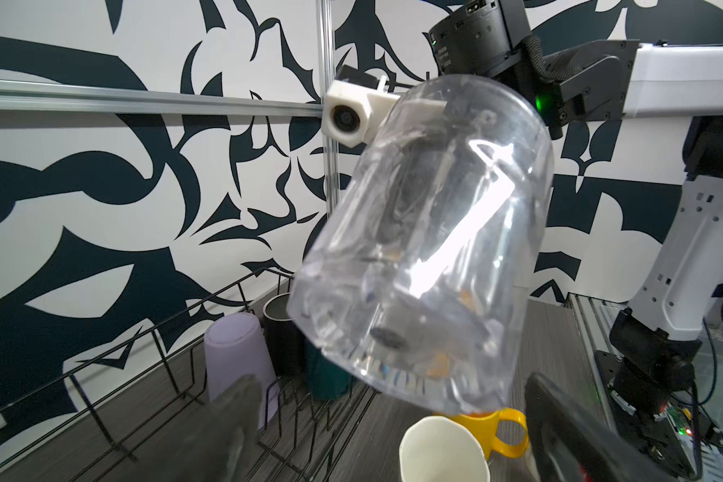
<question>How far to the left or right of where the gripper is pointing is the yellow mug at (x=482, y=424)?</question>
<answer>11.0 cm right.</answer>
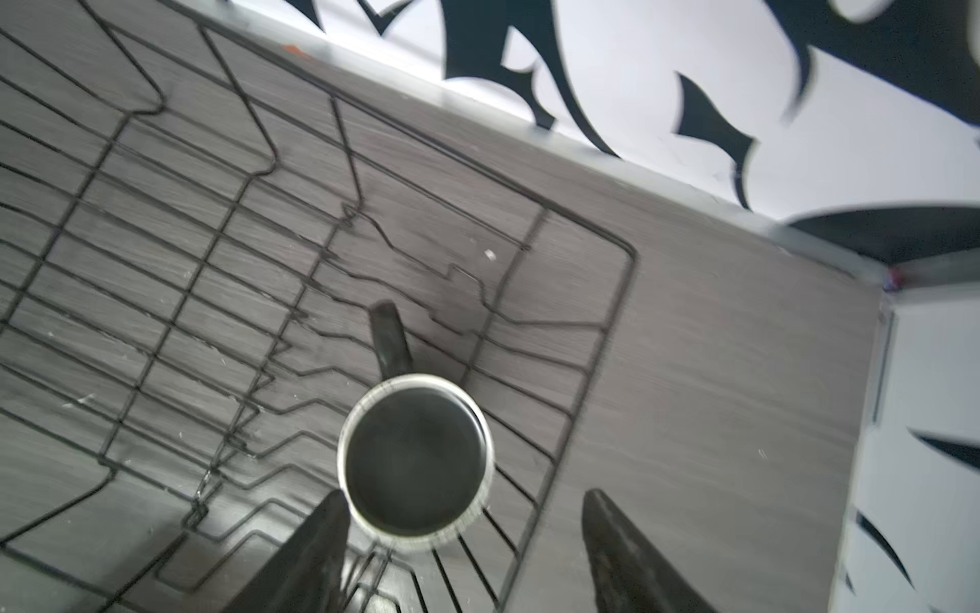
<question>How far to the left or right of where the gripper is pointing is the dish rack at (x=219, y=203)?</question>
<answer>22.1 cm left.</answer>
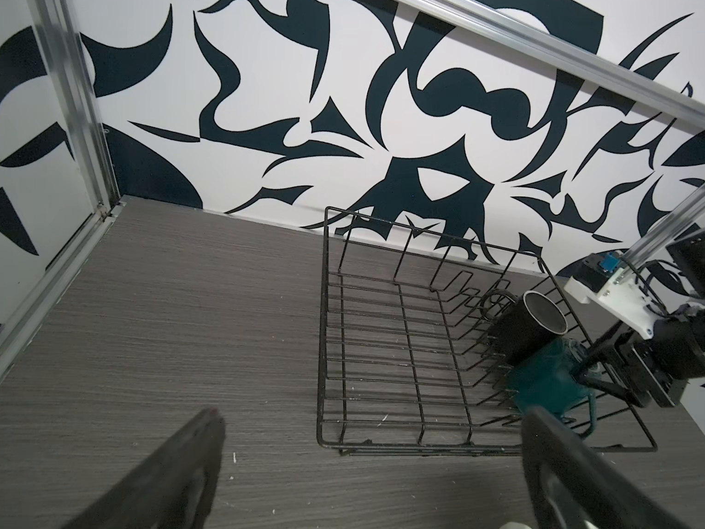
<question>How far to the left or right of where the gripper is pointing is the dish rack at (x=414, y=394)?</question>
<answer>7.2 cm right.</answer>
